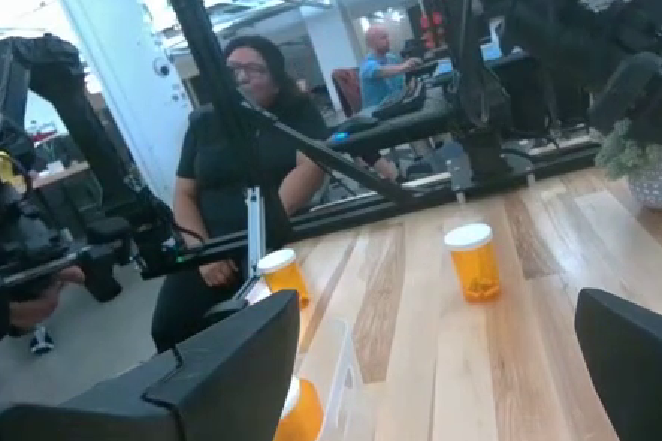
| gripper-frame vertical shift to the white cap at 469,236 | 11.3 centimeters down |
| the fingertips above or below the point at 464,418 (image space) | above |
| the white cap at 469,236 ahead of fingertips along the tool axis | 32.3 centimeters |
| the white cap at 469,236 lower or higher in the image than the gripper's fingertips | higher |
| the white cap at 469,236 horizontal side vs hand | right |
